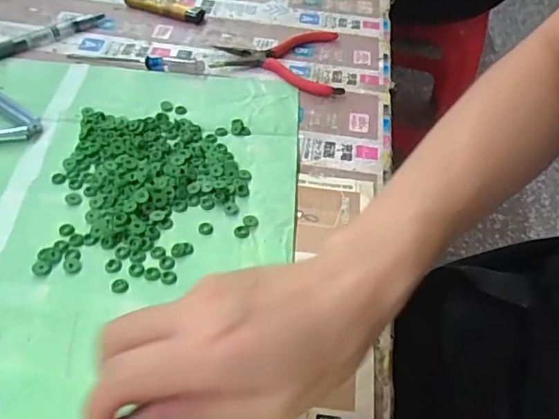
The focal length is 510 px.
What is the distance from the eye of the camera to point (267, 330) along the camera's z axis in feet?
0.627

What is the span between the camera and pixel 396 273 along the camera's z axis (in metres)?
0.222

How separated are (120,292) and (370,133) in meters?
0.227

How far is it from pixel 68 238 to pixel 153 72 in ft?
0.585

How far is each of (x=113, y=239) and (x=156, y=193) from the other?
42 mm

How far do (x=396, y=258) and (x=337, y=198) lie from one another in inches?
5.47

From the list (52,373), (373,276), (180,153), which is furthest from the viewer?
(180,153)

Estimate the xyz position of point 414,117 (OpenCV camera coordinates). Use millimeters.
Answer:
(474, -324, 1777)

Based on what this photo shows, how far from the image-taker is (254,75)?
0.444 meters

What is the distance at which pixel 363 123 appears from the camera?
16.27 inches

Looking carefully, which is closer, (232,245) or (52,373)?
(52,373)

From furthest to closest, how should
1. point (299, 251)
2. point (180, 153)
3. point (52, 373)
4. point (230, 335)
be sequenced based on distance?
point (180, 153) → point (299, 251) → point (52, 373) → point (230, 335)

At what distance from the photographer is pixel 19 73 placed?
0.418 metres

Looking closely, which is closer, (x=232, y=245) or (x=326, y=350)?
(x=326, y=350)

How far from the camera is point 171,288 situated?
303mm

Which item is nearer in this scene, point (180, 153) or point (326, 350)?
point (326, 350)

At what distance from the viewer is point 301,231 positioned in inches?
13.21

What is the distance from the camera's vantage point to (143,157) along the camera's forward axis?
0.361 metres

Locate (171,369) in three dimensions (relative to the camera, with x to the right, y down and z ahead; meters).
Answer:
(-0.039, 0.058, 0.184)

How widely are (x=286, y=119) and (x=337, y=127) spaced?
0.042 metres

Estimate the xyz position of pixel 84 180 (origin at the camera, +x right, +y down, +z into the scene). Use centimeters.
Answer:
(-13.4, -2.0, 34.8)

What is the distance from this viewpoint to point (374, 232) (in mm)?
236

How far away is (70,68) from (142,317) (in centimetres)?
30.2
